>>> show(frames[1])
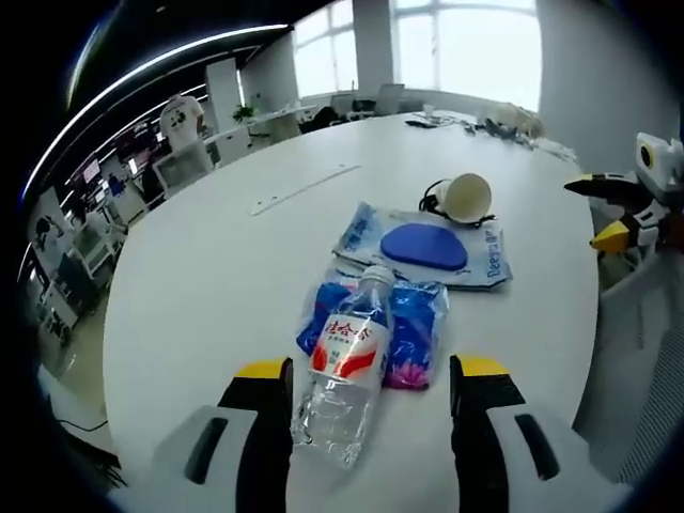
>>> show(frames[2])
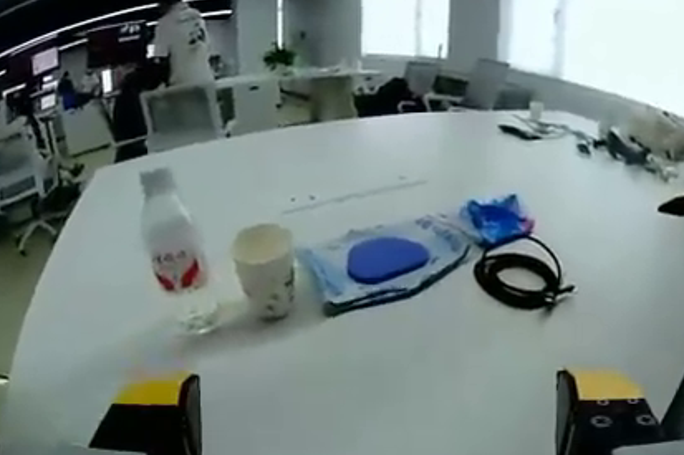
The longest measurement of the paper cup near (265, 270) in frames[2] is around 4 in.
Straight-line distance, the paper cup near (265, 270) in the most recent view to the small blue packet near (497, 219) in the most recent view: 15 in.
